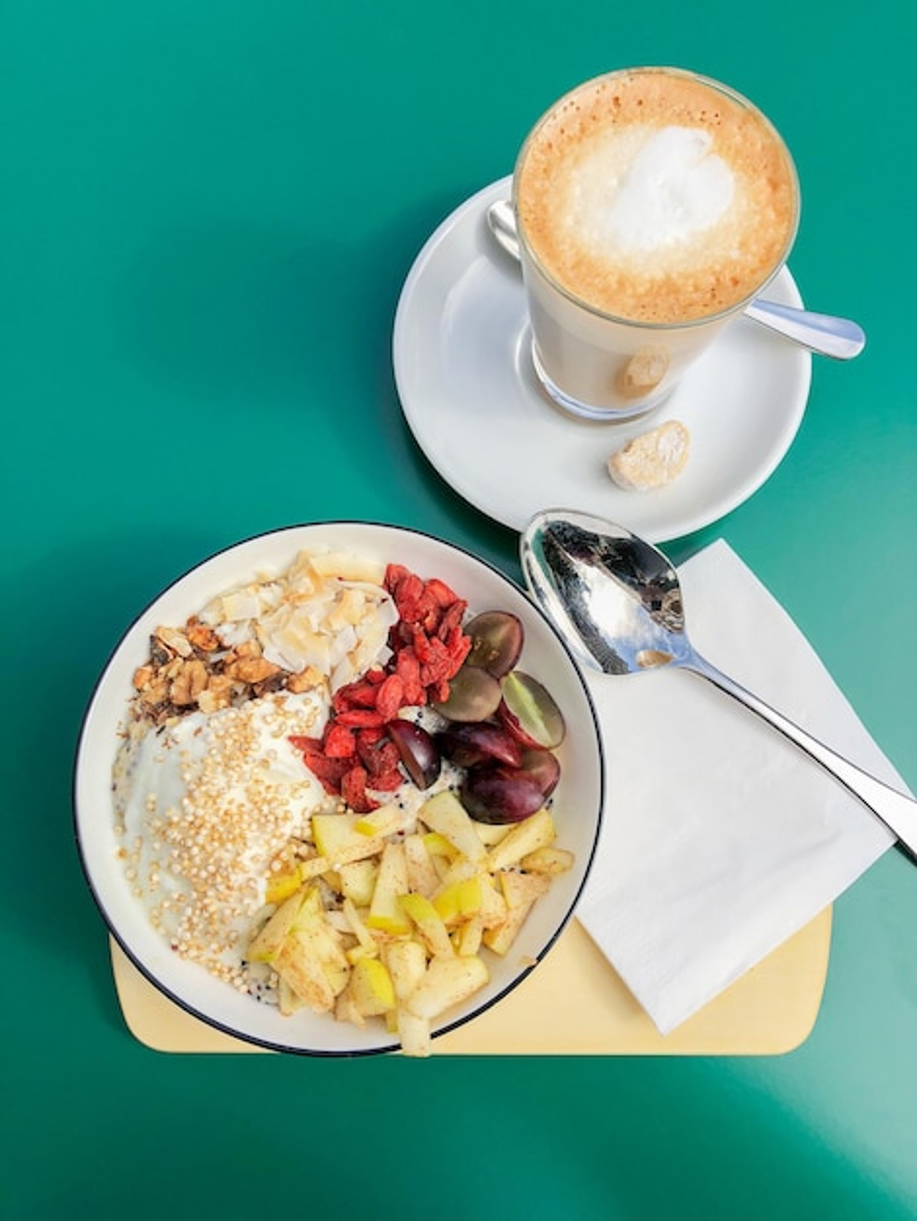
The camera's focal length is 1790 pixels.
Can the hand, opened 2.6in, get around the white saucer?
No
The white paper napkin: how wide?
3.6in
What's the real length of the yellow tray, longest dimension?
8.7in
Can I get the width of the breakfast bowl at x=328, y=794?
6.4in
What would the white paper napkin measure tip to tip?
5.8in
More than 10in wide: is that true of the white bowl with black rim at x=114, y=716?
No
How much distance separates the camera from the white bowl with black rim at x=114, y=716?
22.1in
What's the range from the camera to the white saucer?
23.6in
